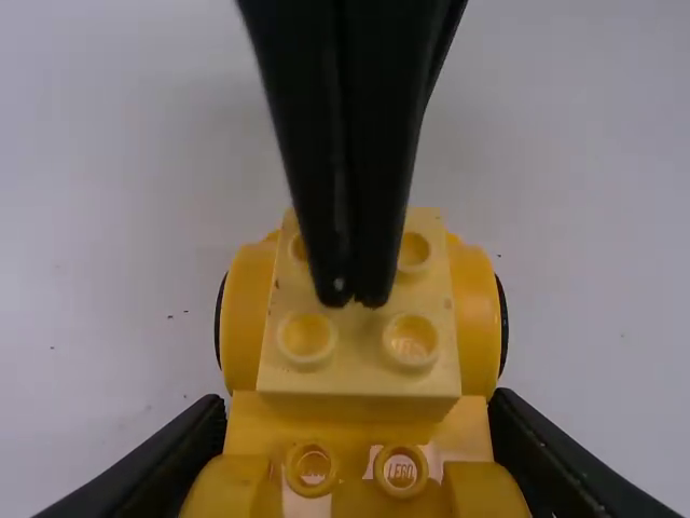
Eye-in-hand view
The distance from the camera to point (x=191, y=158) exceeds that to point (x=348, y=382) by 7.5 centimeters.
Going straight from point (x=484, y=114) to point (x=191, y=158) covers 10.6 centimeters.
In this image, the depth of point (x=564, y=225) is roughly 12.8 centimeters.
